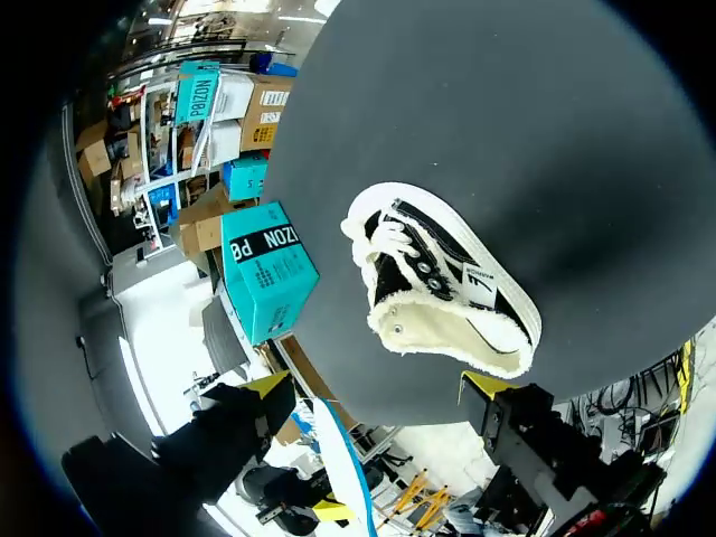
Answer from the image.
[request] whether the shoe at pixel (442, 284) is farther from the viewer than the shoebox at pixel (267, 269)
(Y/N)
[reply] N.
